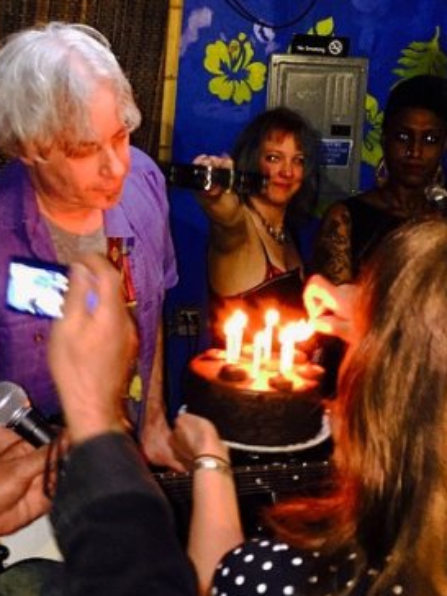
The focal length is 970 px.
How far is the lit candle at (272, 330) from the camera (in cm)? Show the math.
Edges: (273, 308), (269, 359)
True size ≈ 15.6 cm
Apparent size = √((273 - 269)² + (359 - 308)²) = 51 px
Depth = focal length × true size / apparent size = 970 × 15.6 / 51 = 296.7 cm
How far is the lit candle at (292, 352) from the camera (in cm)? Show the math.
Edges: (306, 321), (279, 372)
True size ≈ 16.8 cm
Apparent size = √((306 - 279)² + (372 - 321)²) = 58 px
Depth = focal length × true size / apparent size = 970 × 16.8 / 58 = 281.0 cm
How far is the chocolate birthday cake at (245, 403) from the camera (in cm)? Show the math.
Edges: (185, 391), (324, 413)
True size ≈ 39.5 cm
Apparent size = √((324 - 185)² + (413 - 391)²) = 141 px
Depth = focal length × true size / apparent size = 970 × 39.5 / 141 = 271.7 cm
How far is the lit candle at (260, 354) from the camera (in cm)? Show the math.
Edges: (262, 329), (260, 373)
True size ≈ 13.1 cm
Apparent size = √((262 - 260)² + (373 - 329)²) = 44 px
Depth = focal length × true size / apparent size = 970 × 13.1 / 44 = 288.8 cm
